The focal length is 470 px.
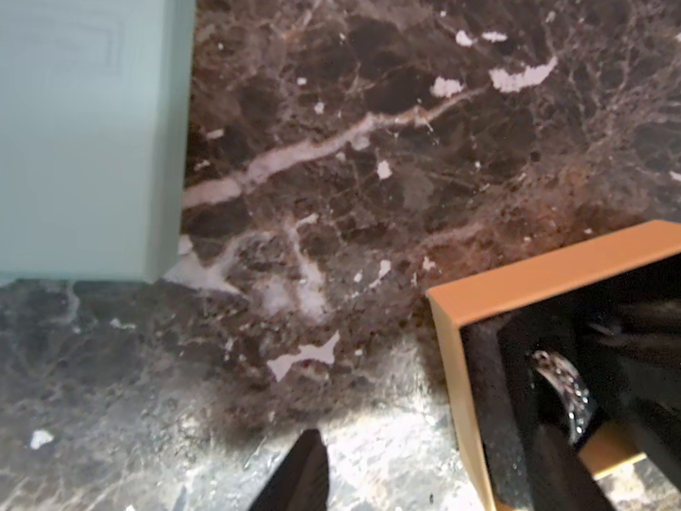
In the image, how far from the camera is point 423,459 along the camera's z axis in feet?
0.465

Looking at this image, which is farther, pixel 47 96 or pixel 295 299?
pixel 295 299

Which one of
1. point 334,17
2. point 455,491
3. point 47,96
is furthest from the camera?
point 455,491

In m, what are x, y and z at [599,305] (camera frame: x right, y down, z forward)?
(0.070, 0.013, 0.120)

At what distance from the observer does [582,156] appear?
12.9 cm

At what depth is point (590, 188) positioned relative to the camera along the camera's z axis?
131 mm

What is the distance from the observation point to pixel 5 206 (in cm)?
9.4

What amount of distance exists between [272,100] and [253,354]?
0.199 ft

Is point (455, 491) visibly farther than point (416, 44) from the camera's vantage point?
Yes

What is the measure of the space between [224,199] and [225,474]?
0.066m

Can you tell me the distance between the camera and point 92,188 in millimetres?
94

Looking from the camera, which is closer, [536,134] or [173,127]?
[173,127]

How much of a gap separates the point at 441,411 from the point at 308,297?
0.049m

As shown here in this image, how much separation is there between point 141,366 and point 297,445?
0.053 m

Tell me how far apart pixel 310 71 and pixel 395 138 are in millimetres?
27

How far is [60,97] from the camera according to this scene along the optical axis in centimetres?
9.1

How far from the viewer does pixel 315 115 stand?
0.399 ft

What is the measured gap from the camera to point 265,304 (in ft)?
0.427

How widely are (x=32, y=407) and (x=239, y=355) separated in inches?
1.80

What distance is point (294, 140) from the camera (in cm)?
12.3

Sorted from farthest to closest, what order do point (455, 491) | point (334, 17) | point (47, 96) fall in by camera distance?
point (455, 491) > point (334, 17) > point (47, 96)

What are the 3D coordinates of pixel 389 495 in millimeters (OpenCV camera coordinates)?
(15, 62, 143)

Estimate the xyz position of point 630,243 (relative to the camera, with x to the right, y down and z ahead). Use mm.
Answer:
(81, -3, 121)
